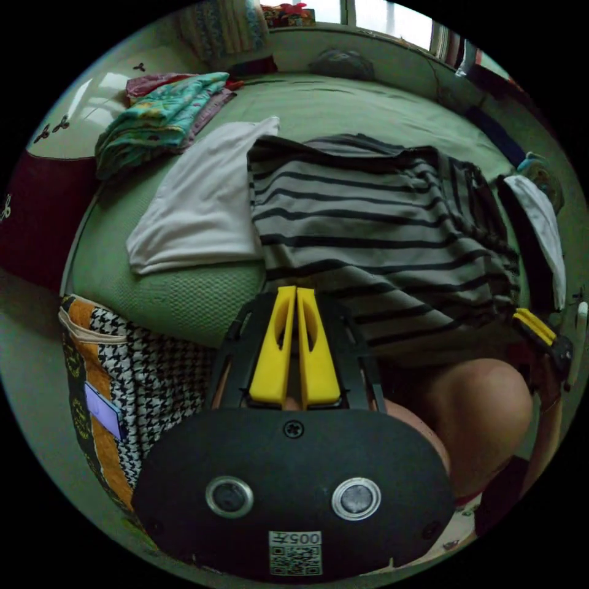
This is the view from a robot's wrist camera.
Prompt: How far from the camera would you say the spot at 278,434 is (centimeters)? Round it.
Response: about 4 centimeters

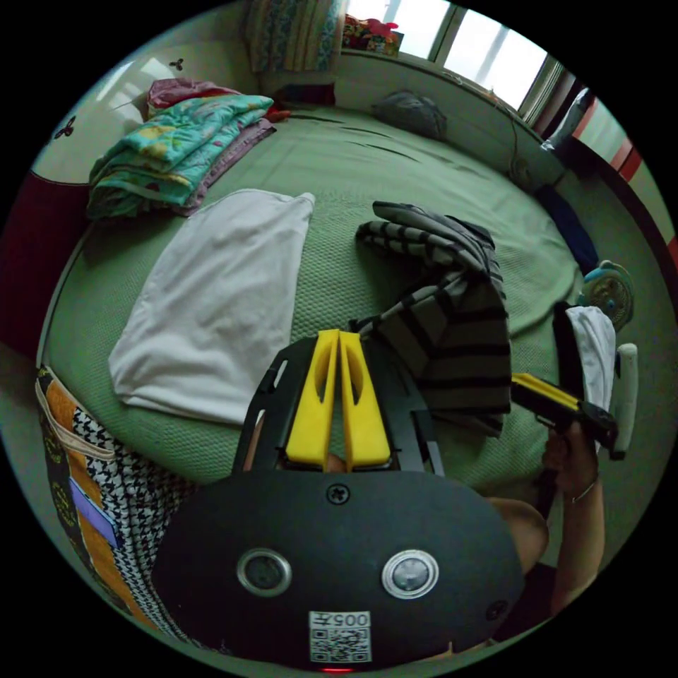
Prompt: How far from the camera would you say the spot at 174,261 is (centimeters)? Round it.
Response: about 20 centimeters

